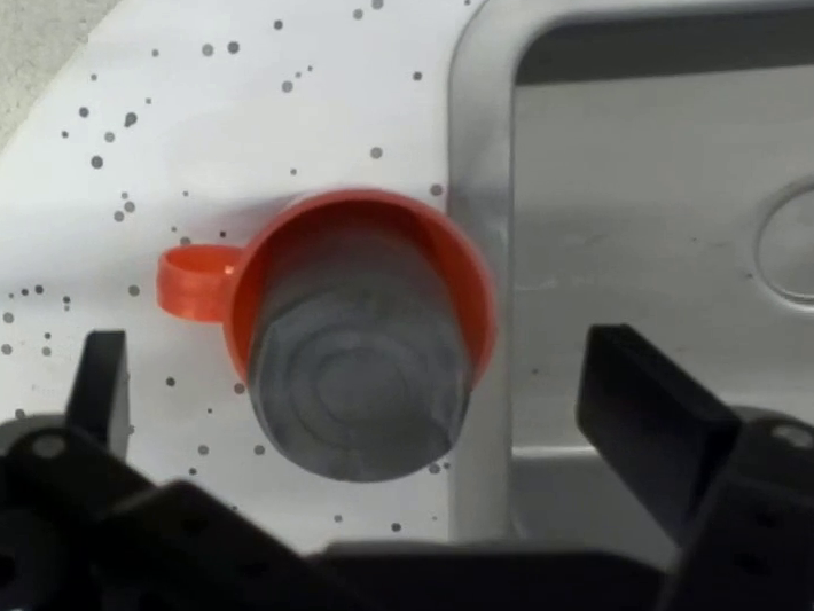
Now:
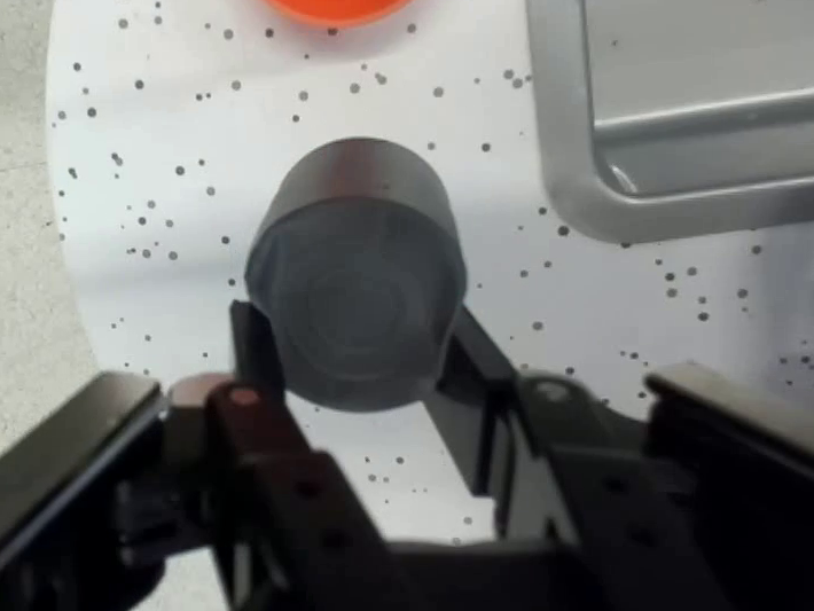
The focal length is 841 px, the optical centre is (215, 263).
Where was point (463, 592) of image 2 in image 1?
on the gripper
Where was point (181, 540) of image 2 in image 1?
on the gripper
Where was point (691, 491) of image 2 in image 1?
on the gripper
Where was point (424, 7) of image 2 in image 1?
hidden
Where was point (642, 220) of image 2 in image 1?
out of view
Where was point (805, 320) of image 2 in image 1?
out of view
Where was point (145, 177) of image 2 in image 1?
hidden
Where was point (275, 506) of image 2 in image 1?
on the gripper
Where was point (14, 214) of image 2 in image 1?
out of view
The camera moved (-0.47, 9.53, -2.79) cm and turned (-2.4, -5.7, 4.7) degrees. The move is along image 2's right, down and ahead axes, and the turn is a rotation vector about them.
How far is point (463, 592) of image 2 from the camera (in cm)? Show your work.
Same point in image 1: it moves with the camera, so can't triangulate
Depth ≈ 9.0 cm
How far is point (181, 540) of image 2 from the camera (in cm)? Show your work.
Same point in image 1: it moves with the camera, so can't triangulate
Depth ≈ 12.1 cm
